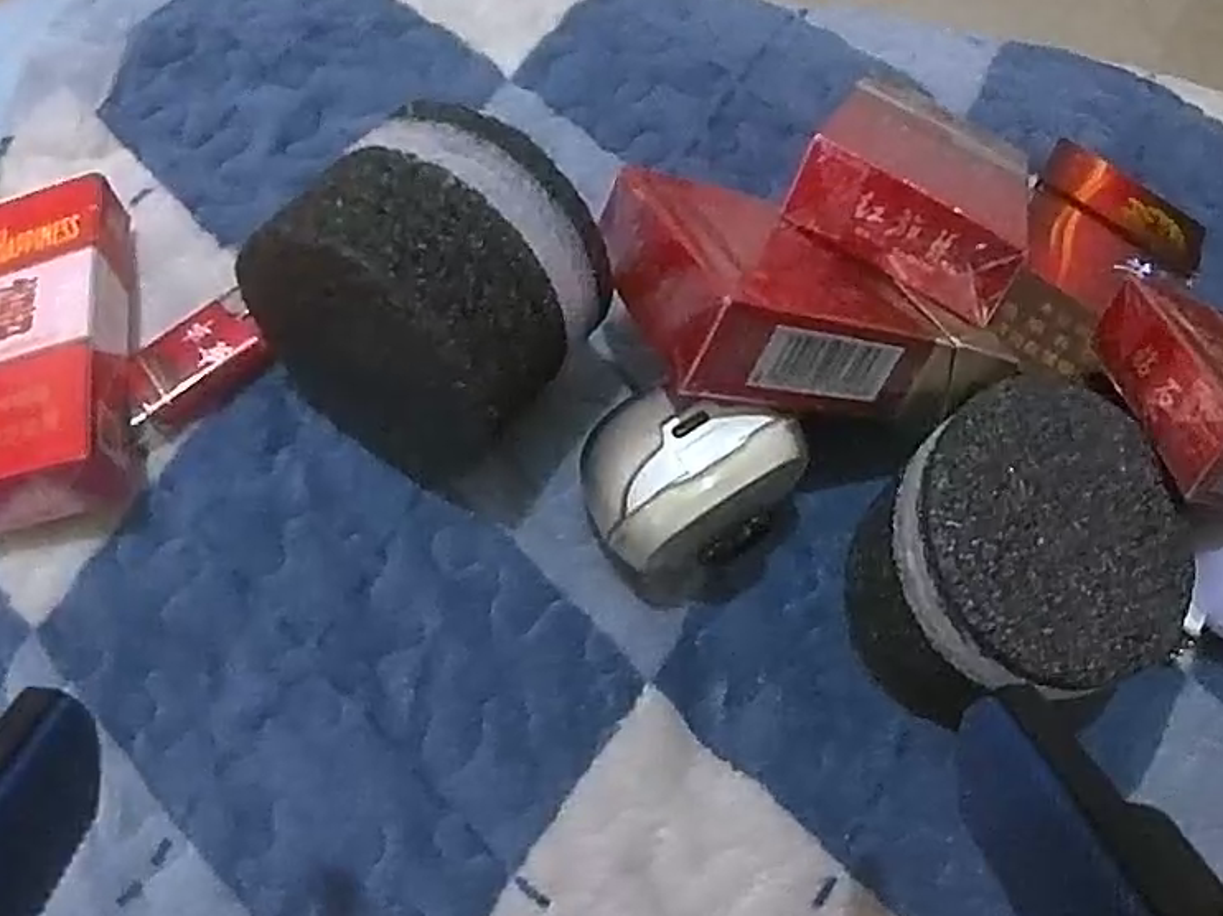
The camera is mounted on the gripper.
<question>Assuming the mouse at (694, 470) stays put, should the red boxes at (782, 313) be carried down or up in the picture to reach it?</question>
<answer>Down.</answer>
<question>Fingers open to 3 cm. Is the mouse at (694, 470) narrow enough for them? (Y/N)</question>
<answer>N.</answer>
